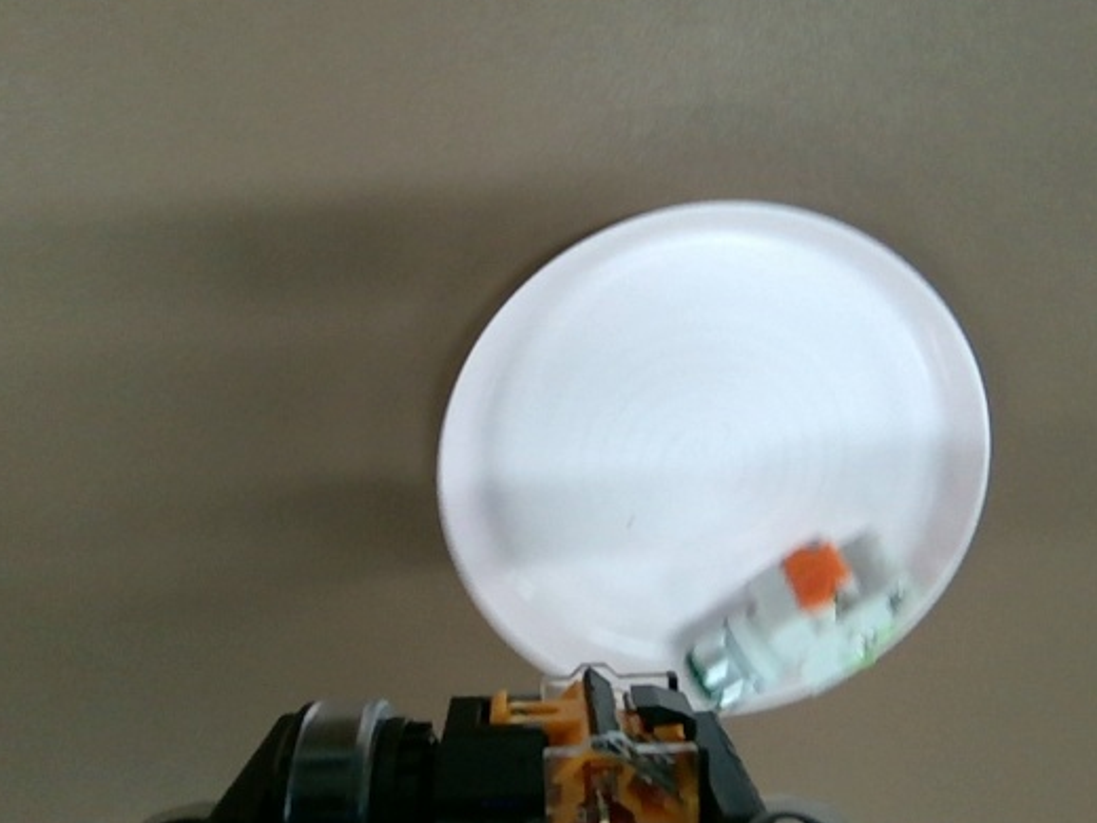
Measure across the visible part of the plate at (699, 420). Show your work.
Real size ≈ 18.2 cm
Edges: (440, 496), (980, 375)
Size in the image = sqrt((980 - 440)^2 + (496 - 375)^2) = 553 px
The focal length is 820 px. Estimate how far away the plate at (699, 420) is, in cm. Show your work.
Distance from the camera = focal length * real size / size in the image = 820 * 18.2 / 553 = 27.0 cm
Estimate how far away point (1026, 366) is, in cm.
27.7
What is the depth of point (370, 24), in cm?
24.6
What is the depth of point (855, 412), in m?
0.277
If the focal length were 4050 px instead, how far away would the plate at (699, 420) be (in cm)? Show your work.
Distance from the camera = focal length * real size / size in the image = 4050 * 18.2 / 553 = 133.3 cm
